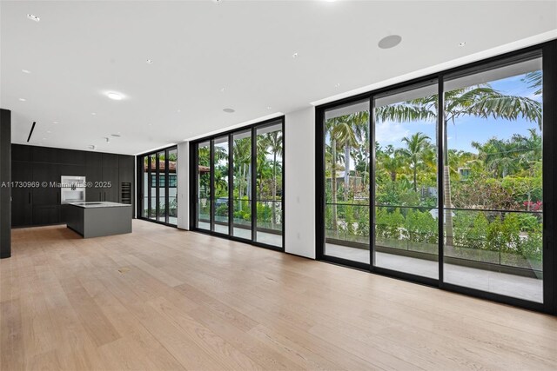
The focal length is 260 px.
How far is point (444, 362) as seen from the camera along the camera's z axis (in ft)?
6.73

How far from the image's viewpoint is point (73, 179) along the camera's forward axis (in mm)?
10086

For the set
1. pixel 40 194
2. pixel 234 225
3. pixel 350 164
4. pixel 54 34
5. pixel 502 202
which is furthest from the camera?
pixel 40 194

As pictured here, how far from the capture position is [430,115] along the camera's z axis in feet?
13.0

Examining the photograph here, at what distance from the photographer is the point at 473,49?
3031mm

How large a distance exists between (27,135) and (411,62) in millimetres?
9903

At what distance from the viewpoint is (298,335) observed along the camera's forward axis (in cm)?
244

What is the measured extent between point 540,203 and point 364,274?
92.8 inches

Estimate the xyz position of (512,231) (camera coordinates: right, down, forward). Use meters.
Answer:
(2.88, 0.57, 3.23)

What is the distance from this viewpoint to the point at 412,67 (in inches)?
136

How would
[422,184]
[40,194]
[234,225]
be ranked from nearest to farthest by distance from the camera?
[422,184]
[234,225]
[40,194]

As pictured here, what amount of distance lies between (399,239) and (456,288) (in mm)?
1065

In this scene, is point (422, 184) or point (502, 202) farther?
point (422, 184)

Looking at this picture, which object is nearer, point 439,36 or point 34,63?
point 439,36

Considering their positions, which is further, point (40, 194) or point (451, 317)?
point (40, 194)

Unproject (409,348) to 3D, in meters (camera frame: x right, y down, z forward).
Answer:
(1.12, 1.39, 2.23)

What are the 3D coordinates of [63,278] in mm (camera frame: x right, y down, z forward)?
(-3259, 1415, 3975)

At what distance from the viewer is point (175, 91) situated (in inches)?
169

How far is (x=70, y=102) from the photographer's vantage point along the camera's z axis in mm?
4750

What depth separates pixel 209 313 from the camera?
2.88 meters

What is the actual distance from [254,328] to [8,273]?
14.5 ft

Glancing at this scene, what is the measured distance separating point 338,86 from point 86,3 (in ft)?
10.5

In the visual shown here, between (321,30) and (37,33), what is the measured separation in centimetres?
288
